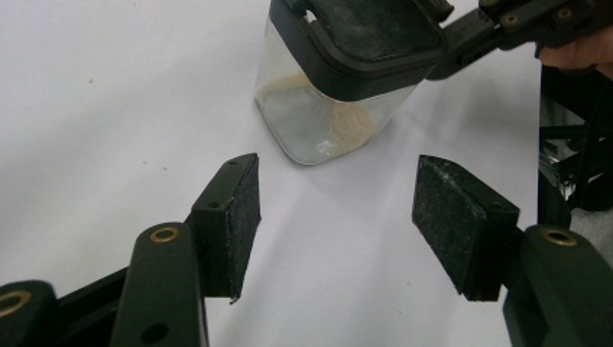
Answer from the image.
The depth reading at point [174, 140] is 18.5 cm.
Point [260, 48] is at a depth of 23.9 cm.
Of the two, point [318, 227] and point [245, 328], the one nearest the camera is point [245, 328].
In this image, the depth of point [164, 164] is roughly 17.7 cm.
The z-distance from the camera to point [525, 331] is 6.2 cm.
